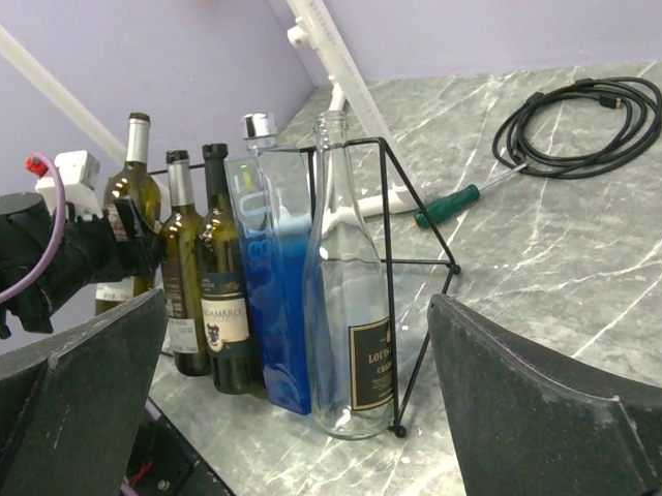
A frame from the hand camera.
Give me the direct distance from the point at 506,429 to the point at 265,76.
[A] 0.952m
[B] 1.438m
Answer: A
dist the point at 156,468 to the point at 287,51?
[A] 1.789m
[B] 3.868m
[C] 0.827m
Answer: C
Camera distance of the point at 113,457?
[A] 0.109m
[B] 0.076m
Answer: A
From the camera, how far is the point at 156,468?
[A] 4.355m
[B] 0.563m
[C] 2.202m
[D] 1.113m
Answer: B
